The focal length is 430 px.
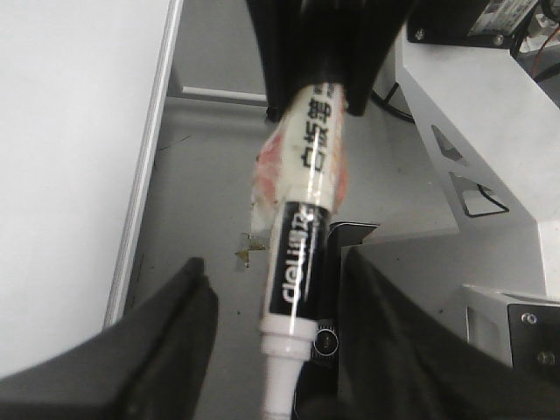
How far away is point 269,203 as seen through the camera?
0.12 metres

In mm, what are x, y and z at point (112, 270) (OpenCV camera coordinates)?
(-149, 71, 383)

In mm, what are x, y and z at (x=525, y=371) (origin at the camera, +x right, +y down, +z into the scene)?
(173, 128, 305)

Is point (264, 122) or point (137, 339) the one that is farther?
point (264, 122)

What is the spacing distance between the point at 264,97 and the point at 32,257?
86.7cm

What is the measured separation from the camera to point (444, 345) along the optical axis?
0.08 meters

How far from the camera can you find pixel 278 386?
0.323 feet

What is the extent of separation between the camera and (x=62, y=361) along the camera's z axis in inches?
2.78

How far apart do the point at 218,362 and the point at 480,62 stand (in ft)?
2.84

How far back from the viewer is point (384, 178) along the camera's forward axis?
1.20 metres

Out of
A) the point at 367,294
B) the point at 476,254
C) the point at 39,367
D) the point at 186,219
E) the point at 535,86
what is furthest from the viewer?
the point at 186,219

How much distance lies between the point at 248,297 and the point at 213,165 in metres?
0.36

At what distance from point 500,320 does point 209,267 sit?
81.8 centimetres

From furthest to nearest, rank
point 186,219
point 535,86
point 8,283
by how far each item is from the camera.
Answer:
point 186,219 > point 535,86 > point 8,283

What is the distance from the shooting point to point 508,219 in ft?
1.55

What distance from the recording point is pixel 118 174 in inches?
15.62

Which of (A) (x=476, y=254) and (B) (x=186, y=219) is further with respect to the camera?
(B) (x=186, y=219)

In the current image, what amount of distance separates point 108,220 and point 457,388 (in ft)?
1.20

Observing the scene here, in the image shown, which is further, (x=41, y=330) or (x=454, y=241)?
(x=454, y=241)

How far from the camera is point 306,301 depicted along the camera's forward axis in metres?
0.10

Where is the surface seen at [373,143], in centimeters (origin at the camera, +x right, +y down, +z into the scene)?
(26.6, -13.4, 123.5)

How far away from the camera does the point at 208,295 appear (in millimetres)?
117

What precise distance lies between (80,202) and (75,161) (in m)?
0.03
